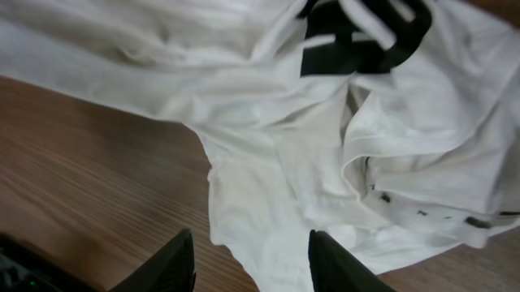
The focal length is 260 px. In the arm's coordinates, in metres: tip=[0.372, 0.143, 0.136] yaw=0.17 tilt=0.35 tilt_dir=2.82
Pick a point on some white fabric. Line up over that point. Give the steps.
White fabric: at (190, 62)
Spot straight below the gripper: (310, 144)
Error right in the image ≈ -0.119 m
Error up in the image ≈ 0.070 m
Image right, in the arm's axes = (cos(yaw), sin(yaw)) = (cos(0.17), sin(0.17)) = (0.986, 0.169)
Image up, in the arm's axes = (-sin(yaw), cos(yaw)) = (-0.169, 0.986)
Move = error right * image right + error up * image up = -0.119 * (0.986, 0.169) + 0.070 * (-0.169, 0.986) = (-0.129, 0.049) m
New position = tip + move = (0.372, 0.143) + (-0.129, 0.049) = (0.243, 0.192) m
Distance to move = sqrt((-0.129)^2 + 0.049^2) = 0.138 m
Lined up before moving (within 0.02 m)? 0.138 >= 0.02, so no
